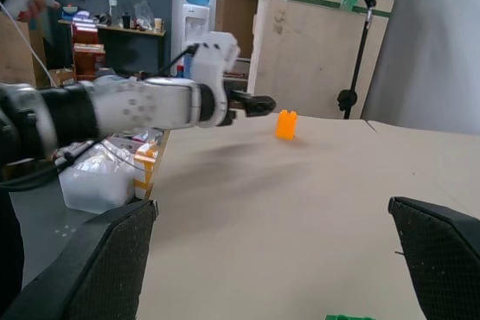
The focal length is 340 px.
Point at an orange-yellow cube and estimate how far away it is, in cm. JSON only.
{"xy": [286, 119], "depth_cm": 57.6}
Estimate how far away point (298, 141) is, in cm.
57.6
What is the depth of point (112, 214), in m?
0.085
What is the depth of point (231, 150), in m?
0.496
